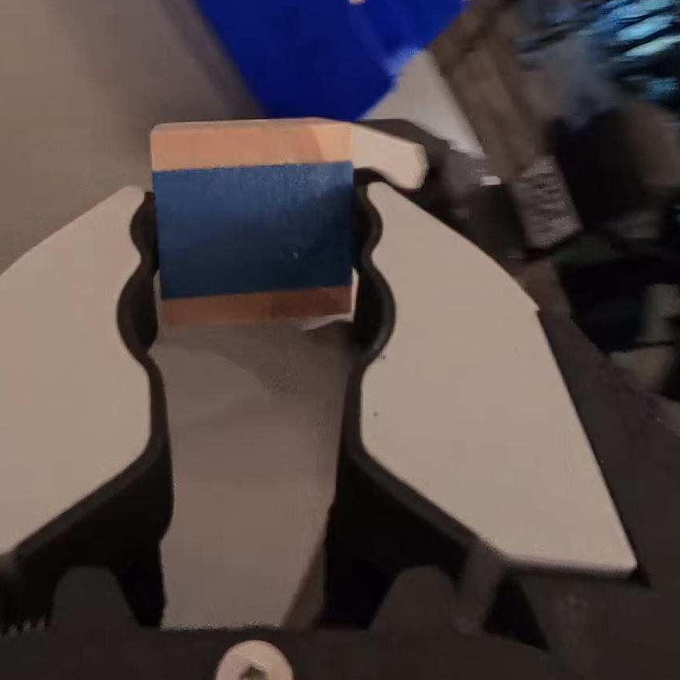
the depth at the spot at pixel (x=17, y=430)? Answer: 2.9in
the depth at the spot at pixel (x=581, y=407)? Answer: 3.3in
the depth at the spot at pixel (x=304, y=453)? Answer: 15.6in
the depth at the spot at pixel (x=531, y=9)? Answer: 164.2in
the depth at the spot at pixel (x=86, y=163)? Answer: 11.8in
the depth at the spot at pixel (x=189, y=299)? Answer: 4.9in
